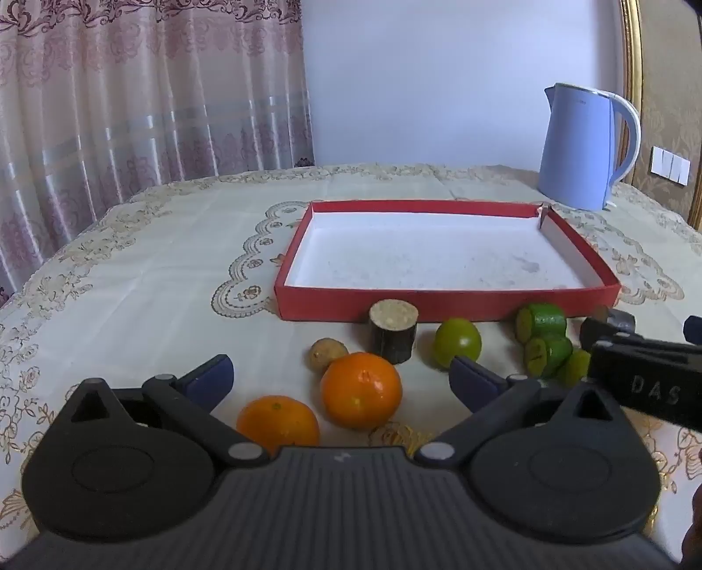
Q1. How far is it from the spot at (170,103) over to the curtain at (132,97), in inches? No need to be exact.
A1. 6 inches

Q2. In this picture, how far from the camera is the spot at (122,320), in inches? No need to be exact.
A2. 11 inches

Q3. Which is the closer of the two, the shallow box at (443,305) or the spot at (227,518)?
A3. the spot at (227,518)

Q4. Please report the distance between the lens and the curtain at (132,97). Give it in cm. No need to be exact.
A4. 64 centimetres

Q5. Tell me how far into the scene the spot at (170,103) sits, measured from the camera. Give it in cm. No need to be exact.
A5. 79 centimetres

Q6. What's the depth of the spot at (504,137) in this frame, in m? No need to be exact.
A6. 1.00 metres

